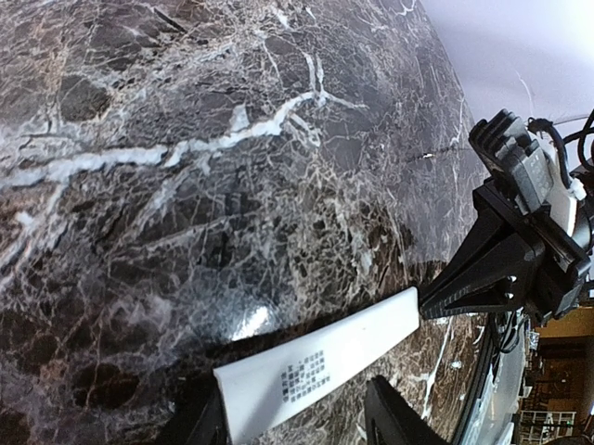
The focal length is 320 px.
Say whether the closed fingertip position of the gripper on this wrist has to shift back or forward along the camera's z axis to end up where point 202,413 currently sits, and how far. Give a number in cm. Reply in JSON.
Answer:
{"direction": "back", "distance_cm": 2.3}

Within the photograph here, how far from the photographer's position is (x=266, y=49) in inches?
5.25

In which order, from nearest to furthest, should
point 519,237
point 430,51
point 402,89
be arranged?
point 519,237
point 402,89
point 430,51

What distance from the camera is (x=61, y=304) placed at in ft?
0.223

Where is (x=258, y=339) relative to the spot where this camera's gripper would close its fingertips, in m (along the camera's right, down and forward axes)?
(-0.014, -0.012, 0.019)

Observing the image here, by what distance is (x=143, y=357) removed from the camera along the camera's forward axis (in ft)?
0.268

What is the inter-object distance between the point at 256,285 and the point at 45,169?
80 millimetres

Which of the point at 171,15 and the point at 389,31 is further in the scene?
the point at 389,31

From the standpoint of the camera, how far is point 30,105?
0.214 feet

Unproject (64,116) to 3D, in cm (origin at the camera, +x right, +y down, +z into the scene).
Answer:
(-6.5, -3.1, 7.3)

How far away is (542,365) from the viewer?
3114 millimetres

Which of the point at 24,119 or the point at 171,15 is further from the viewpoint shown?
the point at 171,15

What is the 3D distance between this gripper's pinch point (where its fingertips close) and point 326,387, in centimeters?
2.9

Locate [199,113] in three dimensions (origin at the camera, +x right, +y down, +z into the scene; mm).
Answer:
(-32, -39, 106)

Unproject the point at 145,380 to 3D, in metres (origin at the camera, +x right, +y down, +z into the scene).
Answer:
(-0.043, 0.047, 0.080)

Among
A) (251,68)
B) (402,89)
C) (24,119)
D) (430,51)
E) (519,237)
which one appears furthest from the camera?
(430,51)

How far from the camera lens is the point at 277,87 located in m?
0.135

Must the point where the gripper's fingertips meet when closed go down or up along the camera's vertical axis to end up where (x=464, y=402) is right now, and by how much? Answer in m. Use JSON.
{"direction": "down", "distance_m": 0.142}

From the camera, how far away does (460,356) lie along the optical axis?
26.5 cm

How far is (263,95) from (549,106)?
0.569 metres

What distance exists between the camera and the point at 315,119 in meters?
0.150

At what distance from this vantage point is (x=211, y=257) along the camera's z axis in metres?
0.103

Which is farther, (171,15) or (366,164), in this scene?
(366,164)

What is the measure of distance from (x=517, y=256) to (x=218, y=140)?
0.171 metres

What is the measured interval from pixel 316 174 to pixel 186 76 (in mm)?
72

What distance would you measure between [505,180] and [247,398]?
0.151m

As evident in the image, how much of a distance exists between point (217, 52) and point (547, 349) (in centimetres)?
510.1
